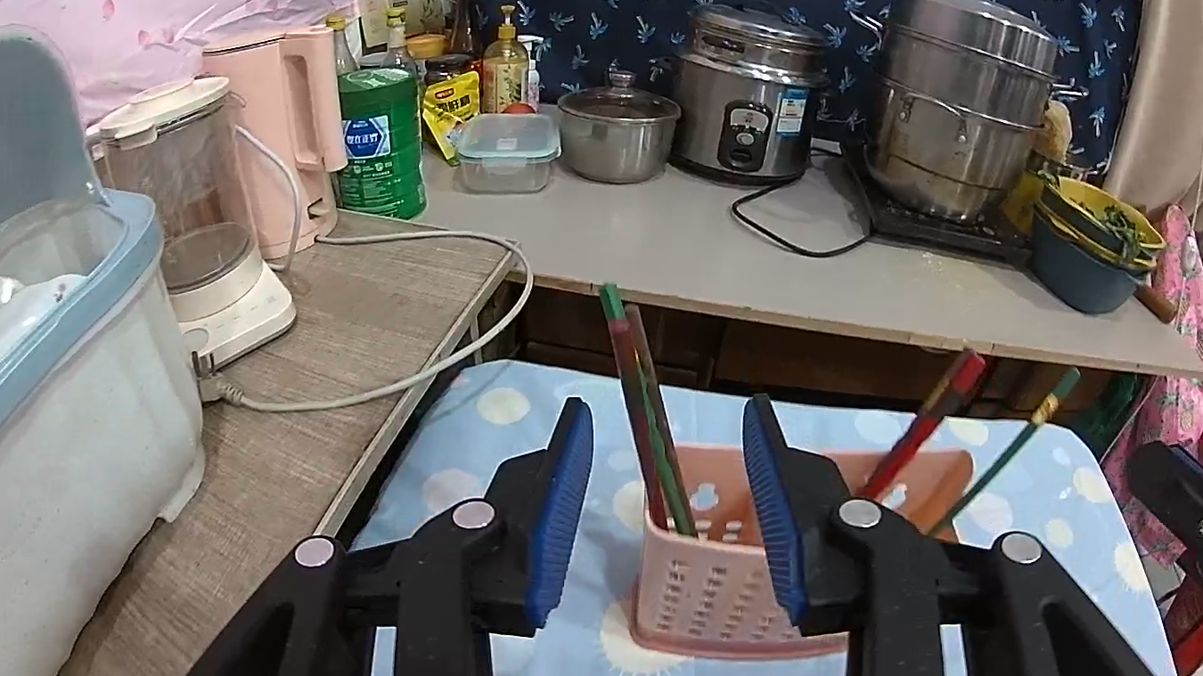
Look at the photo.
Left or right: which direction should I push the steamer pot at [959, 109] to widen its gap from the photo's centre line?
a: right
b: left
Answer:
a: right
If the steamer pot at [959, 109] were pushed to the left in the image, would it end up nearer the photo's centre?
a: yes
b: no
Answer:
a: yes
